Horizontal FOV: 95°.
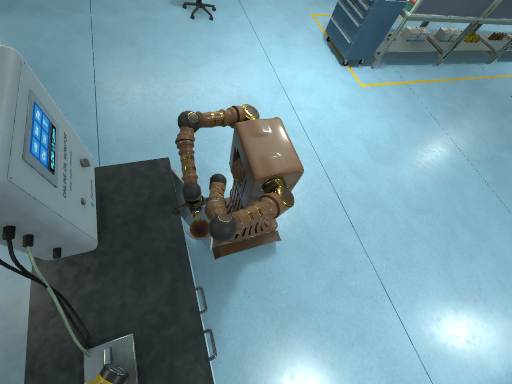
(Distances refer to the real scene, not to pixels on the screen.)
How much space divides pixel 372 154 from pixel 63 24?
3.911 m

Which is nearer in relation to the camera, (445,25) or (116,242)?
(116,242)

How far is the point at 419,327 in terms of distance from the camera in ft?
6.280

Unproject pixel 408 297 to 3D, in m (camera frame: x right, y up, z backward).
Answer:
(1.311, -0.907, -2.014)

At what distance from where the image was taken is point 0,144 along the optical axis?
0.480 meters

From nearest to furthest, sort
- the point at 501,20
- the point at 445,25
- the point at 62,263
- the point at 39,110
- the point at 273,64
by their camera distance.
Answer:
the point at 39,110 < the point at 62,263 < the point at 273,64 < the point at 501,20 < the point at 445,25

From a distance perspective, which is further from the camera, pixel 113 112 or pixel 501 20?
pixel 501 20

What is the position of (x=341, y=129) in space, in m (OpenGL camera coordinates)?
(1.031, 0.754, -2.824)

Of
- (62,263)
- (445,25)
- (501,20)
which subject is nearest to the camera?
(62,263)

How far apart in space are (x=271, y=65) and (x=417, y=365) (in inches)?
136.14

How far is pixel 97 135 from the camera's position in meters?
2.152

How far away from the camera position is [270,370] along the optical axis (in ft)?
5.208

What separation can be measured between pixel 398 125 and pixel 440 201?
3.611 feet

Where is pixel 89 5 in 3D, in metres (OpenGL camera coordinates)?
(-2.119, 2.374, -2.980)

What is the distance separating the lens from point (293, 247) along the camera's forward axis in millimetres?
2021

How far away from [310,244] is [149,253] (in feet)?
4.672

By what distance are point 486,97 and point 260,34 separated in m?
3.826

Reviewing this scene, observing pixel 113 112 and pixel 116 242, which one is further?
pixel 113 112

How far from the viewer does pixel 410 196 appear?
2.545 metres

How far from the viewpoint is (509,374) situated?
1.880 metres

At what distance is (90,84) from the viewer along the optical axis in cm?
240.6

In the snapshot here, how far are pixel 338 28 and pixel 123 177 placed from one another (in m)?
3.563

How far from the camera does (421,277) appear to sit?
6.971 feet
